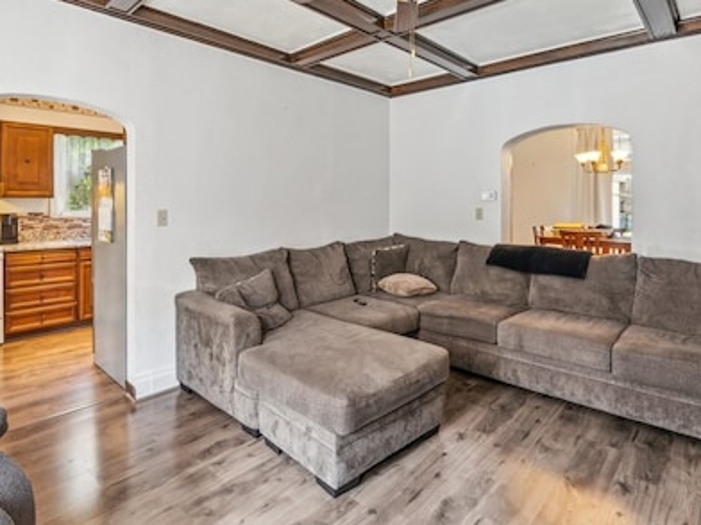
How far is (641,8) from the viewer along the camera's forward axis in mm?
2904

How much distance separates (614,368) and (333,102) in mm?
3393

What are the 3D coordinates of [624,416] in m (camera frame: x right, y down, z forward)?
(1.73, 0.97, 3.02)

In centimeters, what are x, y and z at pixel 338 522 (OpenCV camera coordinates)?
(-6, 115, 209)

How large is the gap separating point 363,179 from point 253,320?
8.73 feet

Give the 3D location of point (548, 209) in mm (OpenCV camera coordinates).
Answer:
(3212, -891, 7519)

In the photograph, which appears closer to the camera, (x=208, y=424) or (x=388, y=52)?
(x=208, y=424)

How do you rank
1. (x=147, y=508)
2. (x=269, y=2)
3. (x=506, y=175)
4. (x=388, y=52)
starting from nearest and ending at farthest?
1. (x=147, y=508)
2. (x=269, y=2)
3. (x=388, y=52)
4. (x=506, y=175)

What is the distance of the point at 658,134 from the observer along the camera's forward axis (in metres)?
3.63

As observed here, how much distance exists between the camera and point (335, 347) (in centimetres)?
276

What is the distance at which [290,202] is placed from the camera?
169 inches

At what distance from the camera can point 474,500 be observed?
2.25 meters

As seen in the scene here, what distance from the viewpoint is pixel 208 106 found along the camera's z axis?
354cm

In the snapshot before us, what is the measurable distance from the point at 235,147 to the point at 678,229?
11.8ft

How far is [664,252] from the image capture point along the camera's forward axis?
3703mm

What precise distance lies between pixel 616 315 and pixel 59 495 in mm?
3715

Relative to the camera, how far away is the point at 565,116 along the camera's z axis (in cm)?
404

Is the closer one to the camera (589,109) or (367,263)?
(589,109)

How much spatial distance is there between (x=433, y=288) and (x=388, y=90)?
92.3 inches

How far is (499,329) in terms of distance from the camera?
3502mm

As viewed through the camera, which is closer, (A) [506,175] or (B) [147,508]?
(B) [147,508]

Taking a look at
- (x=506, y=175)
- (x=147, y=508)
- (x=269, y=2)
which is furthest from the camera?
(x=506, y=175)

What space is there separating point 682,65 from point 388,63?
91.0 inches
